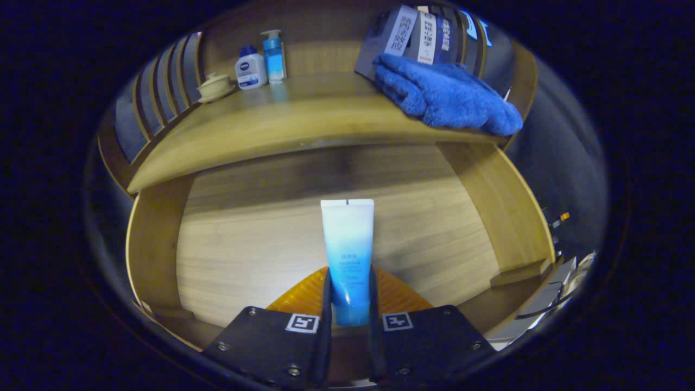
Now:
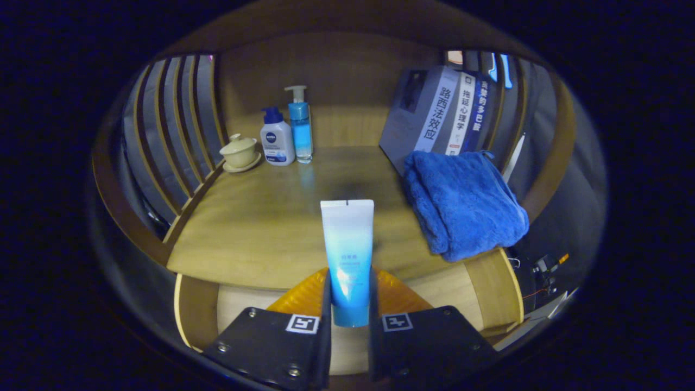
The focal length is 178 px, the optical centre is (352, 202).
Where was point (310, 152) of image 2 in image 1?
[283, 76]
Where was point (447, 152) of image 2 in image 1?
[419, 61]
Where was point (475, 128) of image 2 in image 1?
[444, 48]
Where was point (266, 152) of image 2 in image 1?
[239, 80]
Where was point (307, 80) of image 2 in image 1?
[282, 26]
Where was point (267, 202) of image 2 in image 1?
[234, 109]
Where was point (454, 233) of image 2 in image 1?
[428, 89]
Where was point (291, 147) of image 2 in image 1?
[264, 71]
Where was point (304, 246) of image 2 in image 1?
[260, 123]
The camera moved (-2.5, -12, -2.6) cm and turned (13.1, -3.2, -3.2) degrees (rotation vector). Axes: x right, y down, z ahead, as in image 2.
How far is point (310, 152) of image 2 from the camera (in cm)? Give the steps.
Match in image 1: (283, 76)
Lens distortion: too large to triangulate
Estimated depth: about 34.6 cm
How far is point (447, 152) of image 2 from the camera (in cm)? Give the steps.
Match in image 1: (419, 61)
Lens distortion: too large to triangulate
Estimated depth: about 27.3 cm
